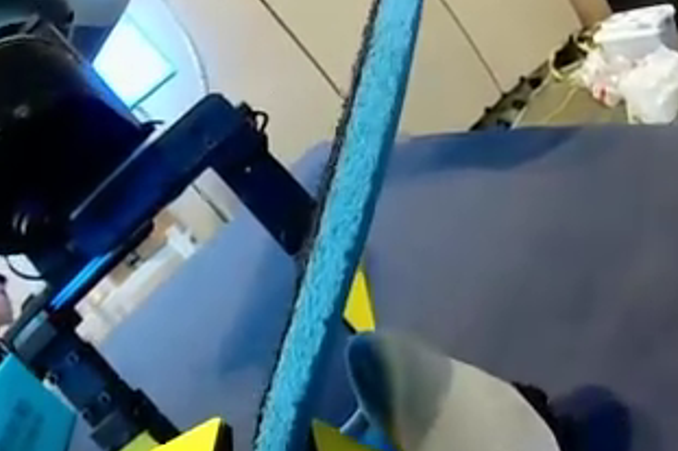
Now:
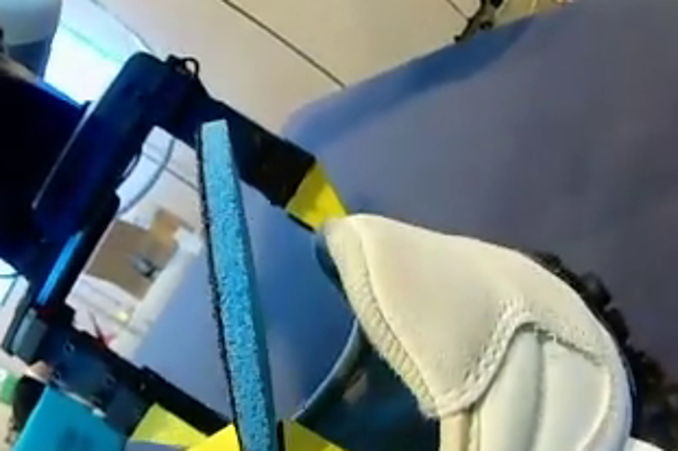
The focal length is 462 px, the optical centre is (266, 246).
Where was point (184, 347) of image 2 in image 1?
[156, 351]
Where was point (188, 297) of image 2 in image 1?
[169, 299]
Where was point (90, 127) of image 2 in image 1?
[148, 155]
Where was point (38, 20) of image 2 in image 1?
[106, 7]
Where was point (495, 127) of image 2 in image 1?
[515, 229]
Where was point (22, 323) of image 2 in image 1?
[31, 322]
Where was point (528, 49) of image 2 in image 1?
[565, 160]
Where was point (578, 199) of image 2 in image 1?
[576, 325]
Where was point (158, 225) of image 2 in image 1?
hidden
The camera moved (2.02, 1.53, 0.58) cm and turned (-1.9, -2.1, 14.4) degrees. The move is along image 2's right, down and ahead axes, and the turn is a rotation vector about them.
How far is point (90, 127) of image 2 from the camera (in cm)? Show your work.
Match in image 1: (148, 155)
Lens distortion: too large to triangulate
Depth ≈ 14.6 cm
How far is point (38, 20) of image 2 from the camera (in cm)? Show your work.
Match in image 1: (106, 7)
Lens distortion: too large to triangulate
Depth ≈ 25.4 cm
